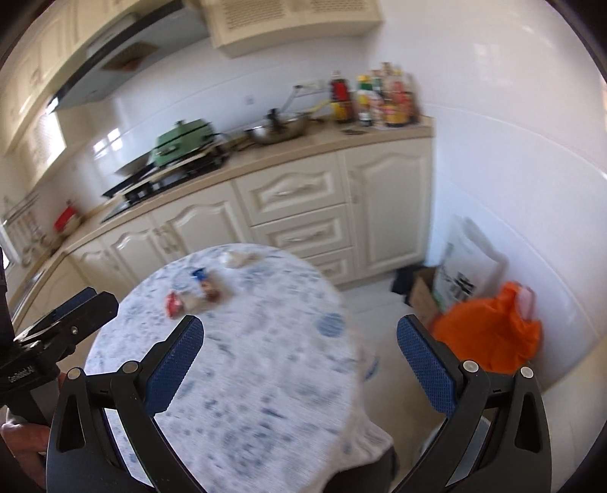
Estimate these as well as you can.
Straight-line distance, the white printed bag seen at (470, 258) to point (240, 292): 68.0 cm.
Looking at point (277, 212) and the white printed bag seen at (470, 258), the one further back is point (277, 212).
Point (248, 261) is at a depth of 46.7 cm.
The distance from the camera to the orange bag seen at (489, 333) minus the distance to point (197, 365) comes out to 17.3 cm.
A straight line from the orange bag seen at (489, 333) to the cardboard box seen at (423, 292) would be 42.8 cm long.
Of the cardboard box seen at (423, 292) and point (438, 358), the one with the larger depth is the cardboard box seen at (423, 292).
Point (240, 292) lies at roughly 40.1 cm from the camera.
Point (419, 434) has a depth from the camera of 58.2 cm.
